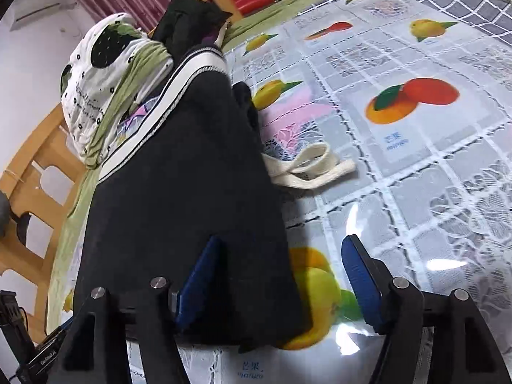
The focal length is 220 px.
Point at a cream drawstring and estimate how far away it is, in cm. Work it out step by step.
Location: (308, 166)
Opposite edges: (306, 146), (315, 189)
Size in the image = √((315 − 306)² + (189 − 146)²) = 44 px
True size ≈ 3.0 cm
Depth = focal length × true size ÷ size in the image = 220 × 3.0 ÷ 44 = 15.0 cm
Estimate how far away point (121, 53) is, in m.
0.500
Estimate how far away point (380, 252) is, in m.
0.105
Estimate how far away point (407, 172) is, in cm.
12.1
